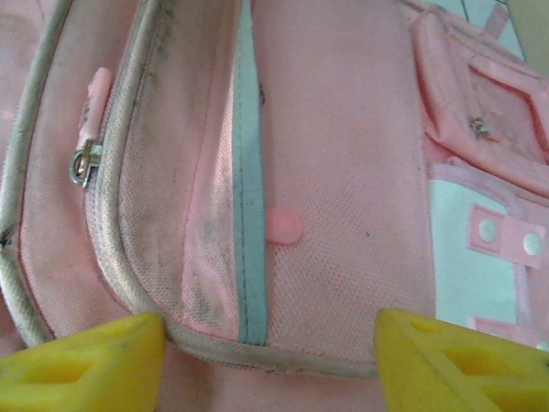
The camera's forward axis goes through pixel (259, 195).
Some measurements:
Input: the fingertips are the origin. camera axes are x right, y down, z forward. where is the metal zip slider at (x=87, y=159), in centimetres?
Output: -5.2, -4.5, 1.2
